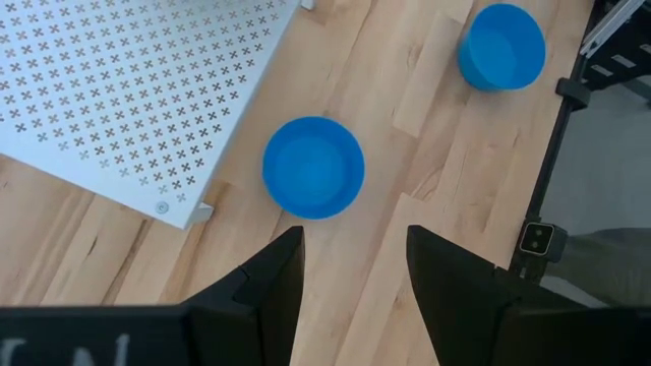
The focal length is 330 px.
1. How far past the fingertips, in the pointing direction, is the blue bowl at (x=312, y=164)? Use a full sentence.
Along the tool axis, the blue bowl at (x=312, y=164) sits beyond the tool tip by 12.3 in.
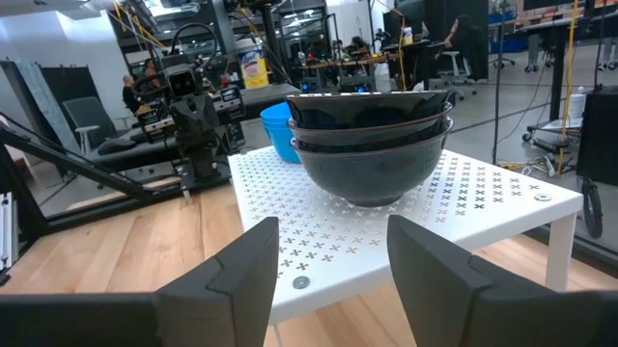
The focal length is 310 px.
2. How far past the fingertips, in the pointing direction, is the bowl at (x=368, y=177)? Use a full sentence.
Along the tool axis, the bowl at (x=368, y=177) sits beyond the tool tip by 3.5 in.
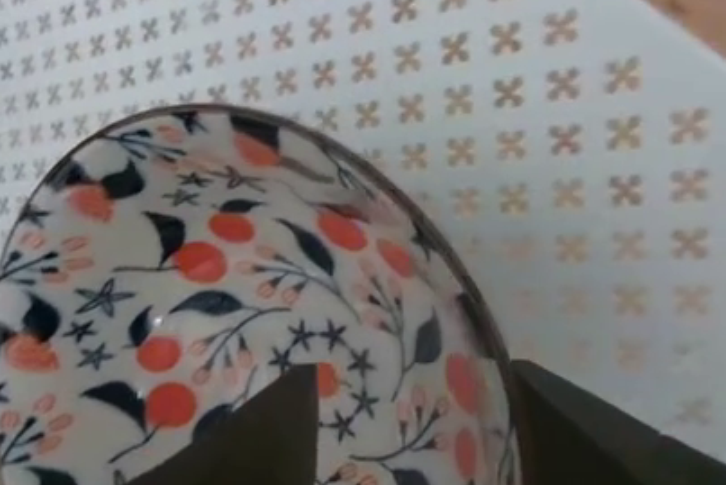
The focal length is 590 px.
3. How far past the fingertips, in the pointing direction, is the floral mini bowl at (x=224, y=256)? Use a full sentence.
Along the tool axis, the floral mini bowl at (x=224, y=256) sits beyond the tool tip by 1.6 in.
